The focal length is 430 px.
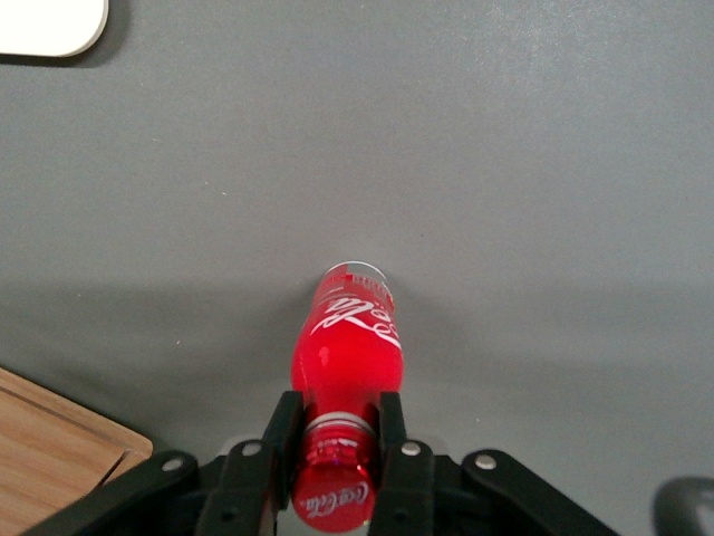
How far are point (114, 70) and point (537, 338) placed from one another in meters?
0.329

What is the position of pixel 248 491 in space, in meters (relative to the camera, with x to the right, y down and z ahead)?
(-0.023, 0.046, 0.088)

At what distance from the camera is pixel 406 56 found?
26.2 centimetres

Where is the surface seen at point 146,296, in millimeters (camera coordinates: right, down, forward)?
(-148, 19, 294)

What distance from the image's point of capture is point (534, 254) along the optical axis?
29.4 cm

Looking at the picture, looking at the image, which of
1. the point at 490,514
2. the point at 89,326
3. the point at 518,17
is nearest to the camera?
the point at 490,514

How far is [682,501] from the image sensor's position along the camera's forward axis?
344 millimetres

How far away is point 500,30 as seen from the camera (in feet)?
0.853

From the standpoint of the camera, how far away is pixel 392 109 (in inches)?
10.62

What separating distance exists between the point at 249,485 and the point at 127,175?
0.246m

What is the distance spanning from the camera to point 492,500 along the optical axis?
0.093m

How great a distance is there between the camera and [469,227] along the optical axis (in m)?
0.288

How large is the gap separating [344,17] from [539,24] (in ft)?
0.390

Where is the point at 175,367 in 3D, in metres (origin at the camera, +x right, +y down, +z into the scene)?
(-0.133, 0.071, 0.307)

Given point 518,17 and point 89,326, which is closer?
point 518,17

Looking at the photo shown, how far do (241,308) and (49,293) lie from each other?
13.1cm

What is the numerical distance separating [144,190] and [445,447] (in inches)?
10.99

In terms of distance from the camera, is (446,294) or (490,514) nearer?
(490,514)

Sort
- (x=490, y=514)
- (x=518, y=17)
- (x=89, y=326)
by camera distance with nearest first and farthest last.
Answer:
(x=490, y=514) < (x=518, y=17) < (x=89, y=326)

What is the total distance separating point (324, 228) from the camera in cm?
28.6

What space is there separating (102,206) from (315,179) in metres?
0.141

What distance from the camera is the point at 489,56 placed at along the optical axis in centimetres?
26.3
